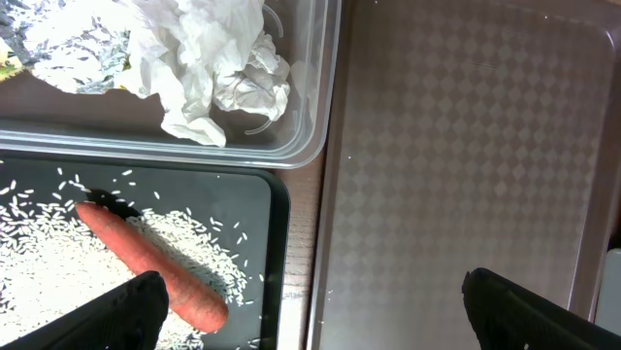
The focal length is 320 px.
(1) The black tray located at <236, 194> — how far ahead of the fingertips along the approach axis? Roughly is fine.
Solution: 6 in
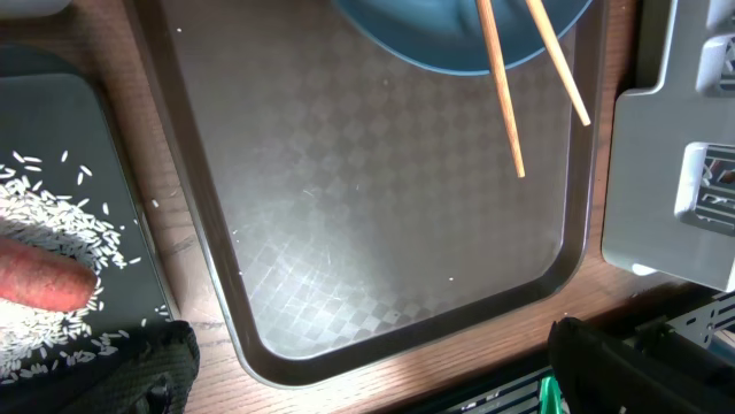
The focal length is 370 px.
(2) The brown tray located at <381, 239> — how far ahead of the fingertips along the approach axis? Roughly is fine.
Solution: 6 in
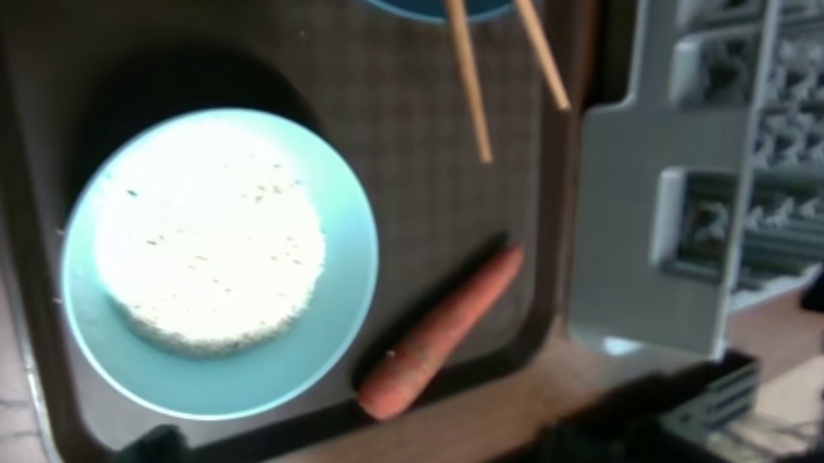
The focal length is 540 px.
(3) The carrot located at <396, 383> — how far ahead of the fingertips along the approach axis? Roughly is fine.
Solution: 6 in
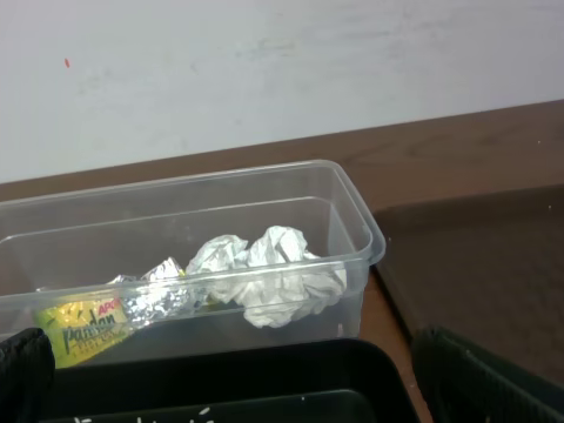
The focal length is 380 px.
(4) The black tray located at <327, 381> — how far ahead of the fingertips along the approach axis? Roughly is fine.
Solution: 4 in
